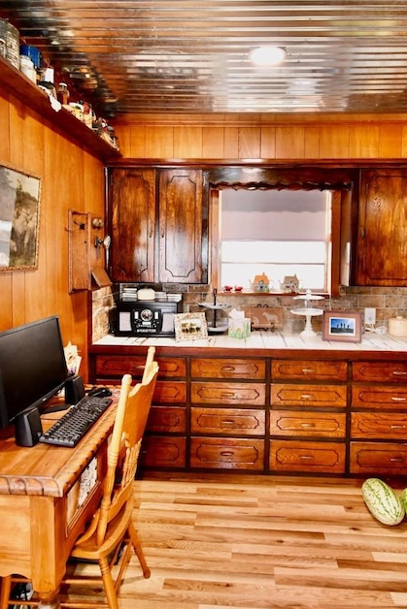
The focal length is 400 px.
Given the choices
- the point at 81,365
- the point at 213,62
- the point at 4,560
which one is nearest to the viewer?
the point at 4,560

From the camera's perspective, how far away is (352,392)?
295 centimetres

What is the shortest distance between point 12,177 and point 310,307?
2.58 metres

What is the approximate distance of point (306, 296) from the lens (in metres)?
3.49

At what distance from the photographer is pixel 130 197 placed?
335cm

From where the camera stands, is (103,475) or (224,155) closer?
(103,475)

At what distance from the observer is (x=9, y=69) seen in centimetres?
164

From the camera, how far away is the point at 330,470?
3035 millimetres

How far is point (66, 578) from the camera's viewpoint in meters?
2.16

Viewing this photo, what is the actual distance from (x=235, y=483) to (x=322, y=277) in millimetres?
1961

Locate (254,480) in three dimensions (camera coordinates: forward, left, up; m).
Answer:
(3.07, -0.39, -1.29)

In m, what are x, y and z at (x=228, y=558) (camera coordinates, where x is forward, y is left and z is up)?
(2.32, -0.15, -1.38)

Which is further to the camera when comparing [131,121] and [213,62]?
[131,121]

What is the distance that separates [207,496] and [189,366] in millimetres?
895

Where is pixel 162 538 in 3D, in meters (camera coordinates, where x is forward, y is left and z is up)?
(2.47, 0.23, -1.36)

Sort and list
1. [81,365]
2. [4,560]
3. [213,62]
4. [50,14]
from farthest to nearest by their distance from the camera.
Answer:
1. [81,365]
2. [213,62]
3. [50,14]
4. [4,560]

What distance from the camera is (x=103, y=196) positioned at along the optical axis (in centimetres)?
333

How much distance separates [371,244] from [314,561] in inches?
88.5

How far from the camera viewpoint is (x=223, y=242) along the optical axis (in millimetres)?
3914

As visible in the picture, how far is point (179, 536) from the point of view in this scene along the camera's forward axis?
2.49 meters

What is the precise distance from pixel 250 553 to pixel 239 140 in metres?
2.87

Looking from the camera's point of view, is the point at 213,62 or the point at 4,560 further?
the point at 213,62

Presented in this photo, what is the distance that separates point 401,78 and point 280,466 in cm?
277
